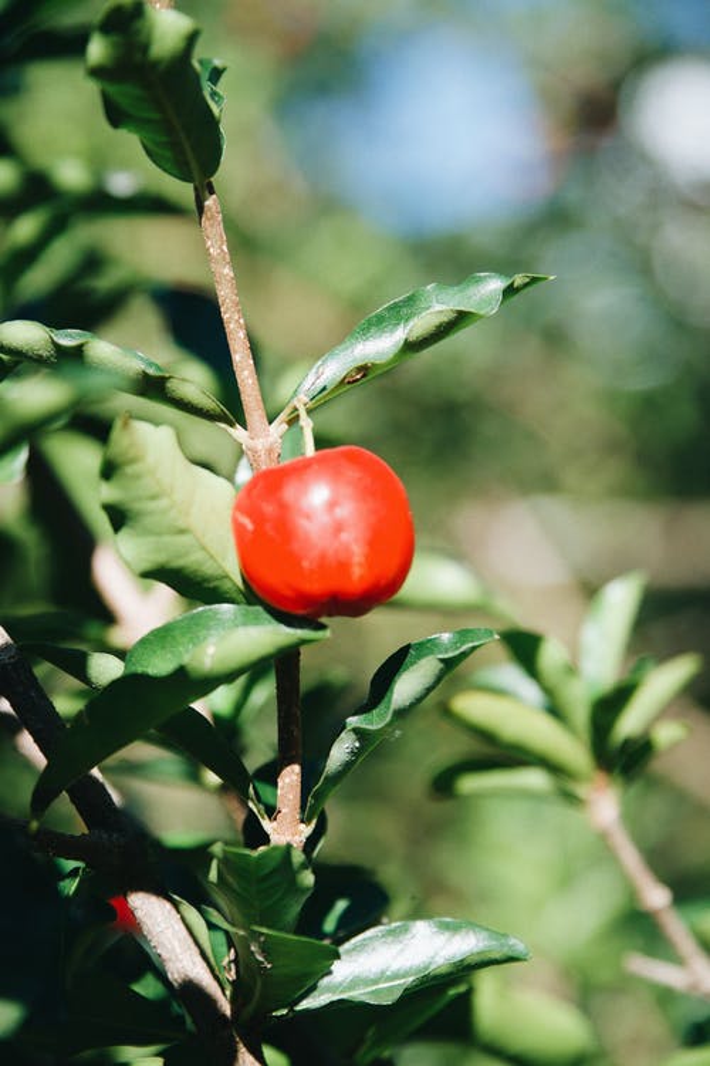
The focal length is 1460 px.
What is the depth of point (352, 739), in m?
0.178
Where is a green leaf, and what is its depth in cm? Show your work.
Position in the image: (166, 684)
Edges: (33, 798), (271, 616)
Apparent size = √((271 − 33)² + (798 − 616)²) = 300 px
Physical size ≈ 3.5 cm
Distance = focal length × physical size ÷ apparent size = 1460 × 3.5 ÷ 300 = 17.0 cm
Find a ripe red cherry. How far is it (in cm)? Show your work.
Position in the image: (325, 533)
Edges: (236, 545), (411, 522)
Apparent size = √((411 − 236)² + (545 − 522)²) = 177 px
Physical size ≈ 2.1 cm
Distance = focal length × physical size ÷ apparent size = 1460 × 2.1 ÷ 177 = 17.3 cm
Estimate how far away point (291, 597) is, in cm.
17.4
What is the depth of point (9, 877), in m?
0.224
